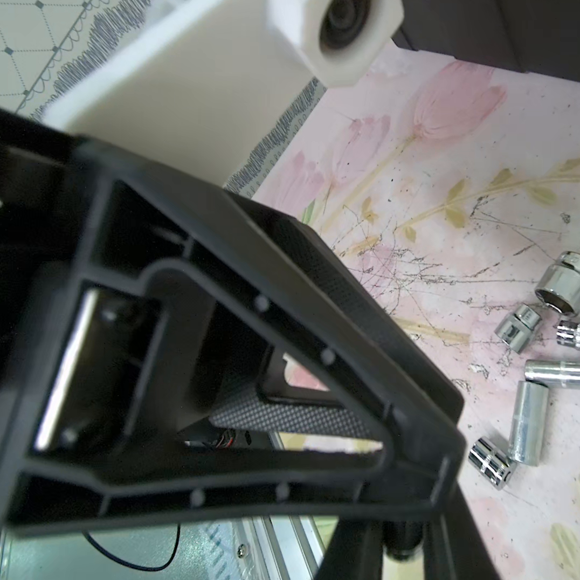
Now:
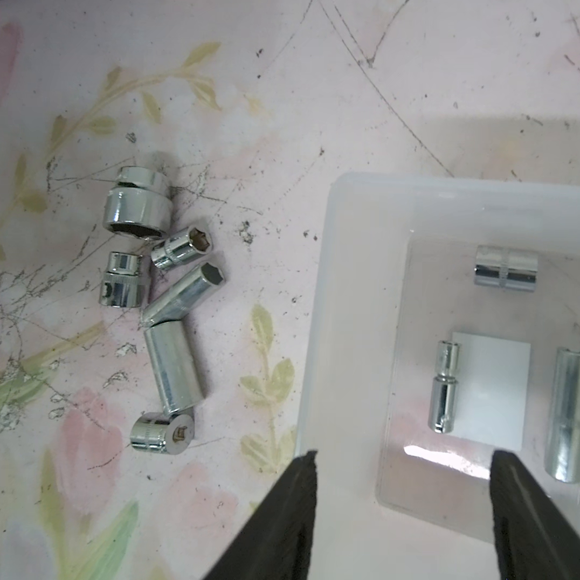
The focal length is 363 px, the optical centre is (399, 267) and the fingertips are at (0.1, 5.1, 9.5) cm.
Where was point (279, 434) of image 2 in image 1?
out of view
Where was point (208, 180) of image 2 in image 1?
out of view
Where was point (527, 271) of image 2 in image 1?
out of view
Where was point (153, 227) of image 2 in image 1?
[574, 308]
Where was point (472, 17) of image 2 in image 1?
out of view
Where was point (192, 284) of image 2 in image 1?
out of view
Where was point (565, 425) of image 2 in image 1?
out of view
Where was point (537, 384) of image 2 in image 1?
out of view
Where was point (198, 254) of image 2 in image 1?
out of view
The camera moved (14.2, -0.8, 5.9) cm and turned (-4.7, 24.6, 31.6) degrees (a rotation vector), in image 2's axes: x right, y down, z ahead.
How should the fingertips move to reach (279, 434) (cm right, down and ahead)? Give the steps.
In image 1: out of view, so can't triangulate
Estimated depth ≈ 20.0 cm
Right of the camera ≈ -6.6 cm
Down from the camera ≈ 8.6 cm
Offset = (right, down, depth) - fingertips = (-6.6, 8.6, 20.0) - (0.1, 5.1, 9.5) = (-6.7, 3.5, 10.5) cm
Is that point where the fingertips would close? no
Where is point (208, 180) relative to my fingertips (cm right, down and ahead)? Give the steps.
In image 1: out of view, so can't triangulate
Estimated depth ≈ 22.1 cm
Right of the camera ≈ -11.7 cm
Down from the camera ≈ -5.0 cm
Offset = (right, down, depth) - fingertips = (-11.7, -5.0, 22.1) - (0.1, 5.1, 9.5) = (-11.8, -10.1, 12.6) cm
Is that point where the fingertips would close? no
